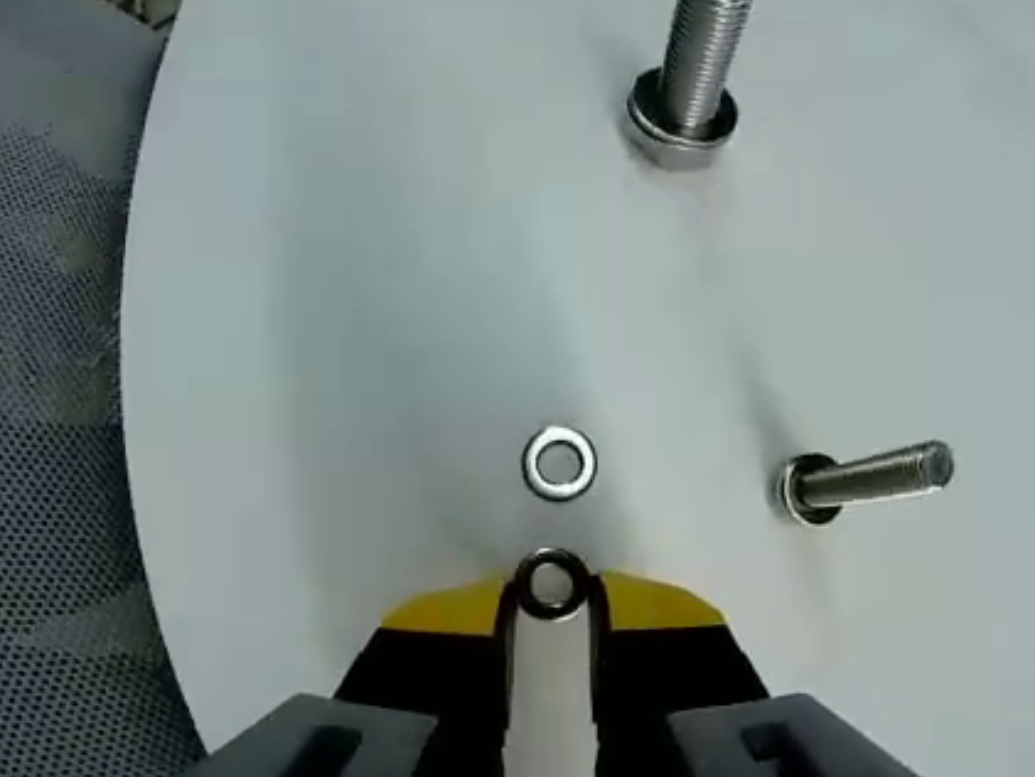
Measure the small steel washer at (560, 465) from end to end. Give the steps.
True size ≈ 1.9 cm
Edge pixels: (560, 426), (560, 500)
Apparent size = 500 - 426 = 74 px
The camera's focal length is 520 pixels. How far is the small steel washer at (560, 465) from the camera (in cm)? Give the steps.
Distance from the camera = focal length × true size / apparent size = 520 × 1.9 / 74 = 13.4 cm
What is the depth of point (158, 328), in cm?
15.0
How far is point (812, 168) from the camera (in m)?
0.16
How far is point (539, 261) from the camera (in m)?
0.15
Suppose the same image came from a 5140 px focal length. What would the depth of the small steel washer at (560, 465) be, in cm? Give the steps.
Distance from the camera = focal length × true size / apparent size = 5140 × 1.9 / 74 = 132.0 cm
